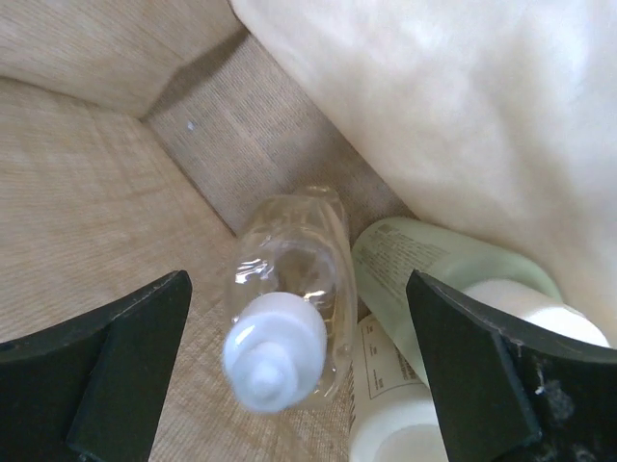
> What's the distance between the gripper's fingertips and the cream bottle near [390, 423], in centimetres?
8.1
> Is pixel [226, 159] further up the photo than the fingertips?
yes
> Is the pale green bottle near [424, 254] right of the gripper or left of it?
right
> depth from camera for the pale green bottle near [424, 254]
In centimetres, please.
18.1
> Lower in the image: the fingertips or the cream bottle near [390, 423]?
the cream bottle near [390, 423]
